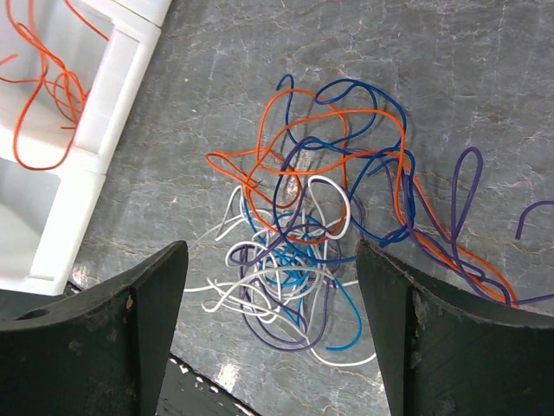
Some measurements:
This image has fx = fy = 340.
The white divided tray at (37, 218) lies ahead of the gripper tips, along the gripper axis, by 131 mm.
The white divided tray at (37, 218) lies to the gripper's left.
